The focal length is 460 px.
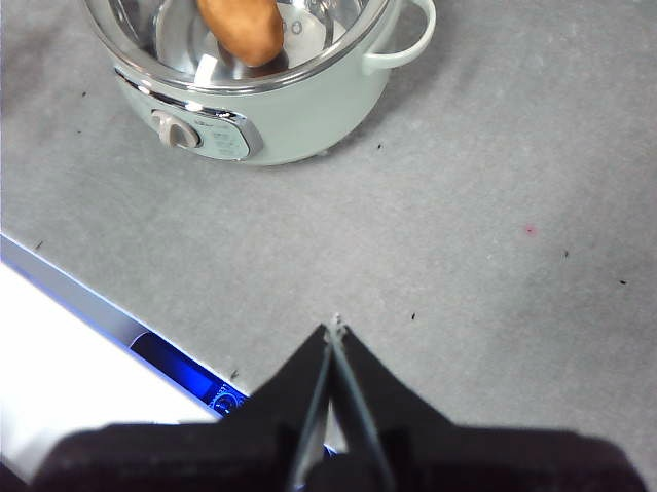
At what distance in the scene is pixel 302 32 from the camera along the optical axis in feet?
1.50

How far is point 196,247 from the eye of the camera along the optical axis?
1.414 ft

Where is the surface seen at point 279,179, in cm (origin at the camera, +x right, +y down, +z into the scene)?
(-4.7, -6.4, 44.6)

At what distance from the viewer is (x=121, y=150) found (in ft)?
1.50

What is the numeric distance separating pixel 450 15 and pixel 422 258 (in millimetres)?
262

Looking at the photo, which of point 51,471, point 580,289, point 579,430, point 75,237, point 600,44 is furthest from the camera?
point 600,44

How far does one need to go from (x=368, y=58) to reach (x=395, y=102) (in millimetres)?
129

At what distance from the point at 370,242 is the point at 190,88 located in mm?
201

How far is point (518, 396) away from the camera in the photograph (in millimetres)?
387

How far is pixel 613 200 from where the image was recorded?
1.398ft

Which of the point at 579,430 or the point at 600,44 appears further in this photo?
the point at 600,44

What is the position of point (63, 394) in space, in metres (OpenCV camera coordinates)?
(-0.227, 0.128, 0.404)

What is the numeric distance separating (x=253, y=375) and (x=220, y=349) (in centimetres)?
3.7

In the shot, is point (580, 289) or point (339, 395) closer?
point (339, 395)

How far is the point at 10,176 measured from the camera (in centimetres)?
45.3

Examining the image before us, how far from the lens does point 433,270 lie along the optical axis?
16.43 inches

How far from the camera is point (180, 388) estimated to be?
404mm

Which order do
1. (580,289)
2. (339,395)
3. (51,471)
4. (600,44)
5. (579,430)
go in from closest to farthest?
(51,471)
(339,395)
(579,430)
(580,289)
(600,44)

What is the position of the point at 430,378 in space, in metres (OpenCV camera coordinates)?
(0.087, 0.113, 0.394)

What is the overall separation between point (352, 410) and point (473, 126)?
410 mm

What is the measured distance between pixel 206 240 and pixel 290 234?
0.256ft

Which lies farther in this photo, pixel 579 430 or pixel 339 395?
pixel 579 430

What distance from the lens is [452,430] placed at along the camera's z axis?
5.9cm
